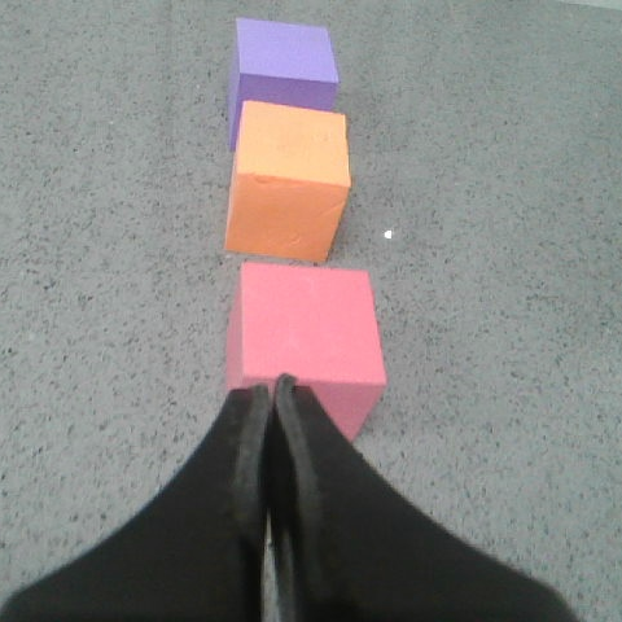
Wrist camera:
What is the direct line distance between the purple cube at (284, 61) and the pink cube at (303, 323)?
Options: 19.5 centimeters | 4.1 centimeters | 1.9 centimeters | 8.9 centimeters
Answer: 19.5 centimeters
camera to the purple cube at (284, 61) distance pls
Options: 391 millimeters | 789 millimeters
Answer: 391 millimeters
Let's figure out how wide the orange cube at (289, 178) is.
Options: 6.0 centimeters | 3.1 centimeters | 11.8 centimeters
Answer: 6.0 centimeters
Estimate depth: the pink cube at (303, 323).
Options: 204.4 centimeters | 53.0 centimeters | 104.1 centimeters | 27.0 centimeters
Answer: 27.0 centimeters
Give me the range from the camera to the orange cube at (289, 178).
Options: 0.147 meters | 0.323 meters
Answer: 0.323 meters
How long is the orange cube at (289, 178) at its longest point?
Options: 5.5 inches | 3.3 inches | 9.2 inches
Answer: 3.3 inches
